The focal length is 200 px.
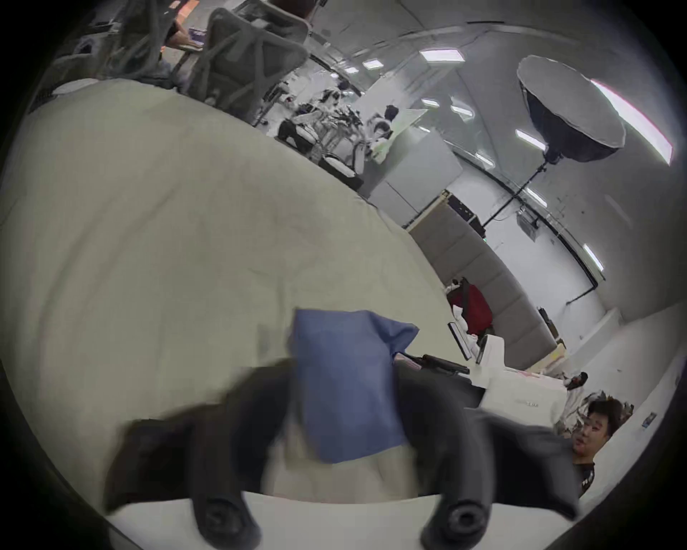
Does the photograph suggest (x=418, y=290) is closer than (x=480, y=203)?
Yes

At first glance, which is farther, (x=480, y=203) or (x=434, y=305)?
(x=480, y=203)

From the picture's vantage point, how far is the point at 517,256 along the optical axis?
4.692 metres

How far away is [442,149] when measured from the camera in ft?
8.527

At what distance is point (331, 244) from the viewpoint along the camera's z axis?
426 millimetres

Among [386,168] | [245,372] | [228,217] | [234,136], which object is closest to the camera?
[245,372]

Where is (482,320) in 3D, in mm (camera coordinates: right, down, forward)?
(633, 205, 780)

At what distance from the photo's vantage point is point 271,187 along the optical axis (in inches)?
16.02

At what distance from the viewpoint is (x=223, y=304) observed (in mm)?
178

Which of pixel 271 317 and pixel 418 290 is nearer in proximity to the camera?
pixel 271 317

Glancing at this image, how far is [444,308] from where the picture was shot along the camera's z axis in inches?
30.67

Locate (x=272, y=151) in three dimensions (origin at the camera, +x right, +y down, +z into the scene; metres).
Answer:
(-0.249, -0.430, 0.594)

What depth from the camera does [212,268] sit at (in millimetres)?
191

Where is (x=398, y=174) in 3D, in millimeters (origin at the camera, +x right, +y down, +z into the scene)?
(858, -1603, 2912)

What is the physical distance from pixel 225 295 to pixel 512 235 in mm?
7327

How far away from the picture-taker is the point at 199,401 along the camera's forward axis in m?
0.108

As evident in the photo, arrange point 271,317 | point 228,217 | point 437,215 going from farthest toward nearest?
point 437,215 > point 228,217 > point 271,317

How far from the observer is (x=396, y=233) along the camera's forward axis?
105.0 centimetres

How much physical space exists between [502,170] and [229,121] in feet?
28.797

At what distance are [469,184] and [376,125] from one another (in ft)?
19.900

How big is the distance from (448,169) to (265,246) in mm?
3629

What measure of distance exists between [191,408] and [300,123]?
3.851m

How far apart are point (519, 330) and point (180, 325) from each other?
112.5 cm
